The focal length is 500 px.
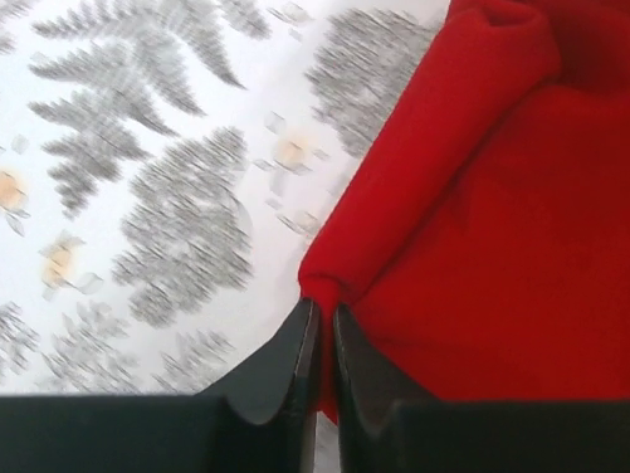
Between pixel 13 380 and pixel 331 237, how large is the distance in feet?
0.442

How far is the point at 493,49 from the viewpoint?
0.448 ft

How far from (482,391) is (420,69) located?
9.7 cm

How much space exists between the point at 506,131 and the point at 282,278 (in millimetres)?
85

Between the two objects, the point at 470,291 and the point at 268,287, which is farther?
the point at 268,287

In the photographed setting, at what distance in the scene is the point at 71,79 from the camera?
206 mm

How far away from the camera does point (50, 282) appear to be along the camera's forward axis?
0.616ft

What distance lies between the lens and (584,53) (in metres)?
0.149

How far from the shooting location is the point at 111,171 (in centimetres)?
19.2

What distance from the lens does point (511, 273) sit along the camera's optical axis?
0.145 m

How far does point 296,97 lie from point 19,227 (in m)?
0.120

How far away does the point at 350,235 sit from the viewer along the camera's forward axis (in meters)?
0.140

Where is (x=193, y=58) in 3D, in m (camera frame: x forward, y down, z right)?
(0.195, -0.069, -0.047)

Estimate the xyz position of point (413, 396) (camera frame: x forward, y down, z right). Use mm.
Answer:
(77, 26, 16)

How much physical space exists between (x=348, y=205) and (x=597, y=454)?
116 millimetres

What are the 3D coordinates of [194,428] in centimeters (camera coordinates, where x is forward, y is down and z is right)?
(3.7, 1.5, -0.9)

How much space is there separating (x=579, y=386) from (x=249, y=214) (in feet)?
0.387

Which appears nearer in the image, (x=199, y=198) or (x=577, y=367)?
(x=577, y=367)

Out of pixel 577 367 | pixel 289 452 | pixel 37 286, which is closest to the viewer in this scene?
pixel 289 452

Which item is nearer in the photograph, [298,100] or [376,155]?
[376,155]

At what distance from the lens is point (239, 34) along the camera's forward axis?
0.192 m

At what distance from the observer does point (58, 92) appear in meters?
0.206

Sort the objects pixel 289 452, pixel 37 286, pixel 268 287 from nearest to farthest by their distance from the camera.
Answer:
pixel 289 452
pixel 268 287
pixel 37 286
